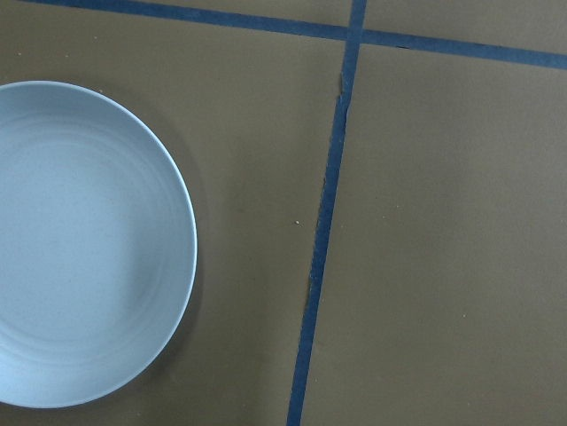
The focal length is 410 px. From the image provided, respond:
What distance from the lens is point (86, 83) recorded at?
0.304 meters

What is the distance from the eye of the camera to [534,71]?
28.8 centimetres

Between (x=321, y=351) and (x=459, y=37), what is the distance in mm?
246

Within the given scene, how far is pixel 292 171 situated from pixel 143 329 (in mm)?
155

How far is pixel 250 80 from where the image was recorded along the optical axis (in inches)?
11.76

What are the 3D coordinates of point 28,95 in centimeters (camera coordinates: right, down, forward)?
(-17.7, -8.1, 28.4)

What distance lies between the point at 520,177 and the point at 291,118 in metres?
0.169

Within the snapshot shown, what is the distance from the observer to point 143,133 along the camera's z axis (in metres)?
0.288

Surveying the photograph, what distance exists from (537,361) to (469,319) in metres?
0.057

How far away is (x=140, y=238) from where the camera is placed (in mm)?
298

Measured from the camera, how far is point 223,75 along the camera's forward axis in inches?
11.80

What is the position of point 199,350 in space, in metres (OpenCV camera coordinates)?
(-0.063, 0.103, 0.305)

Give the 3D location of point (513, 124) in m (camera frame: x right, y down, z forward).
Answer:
(0.163, -0.062, 0.290)

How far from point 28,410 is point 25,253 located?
0.391ft

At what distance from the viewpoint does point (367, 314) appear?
298mm

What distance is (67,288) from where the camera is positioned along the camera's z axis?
300 millimetres

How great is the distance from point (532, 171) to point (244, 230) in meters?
0.210

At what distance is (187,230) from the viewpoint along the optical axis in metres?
0.289
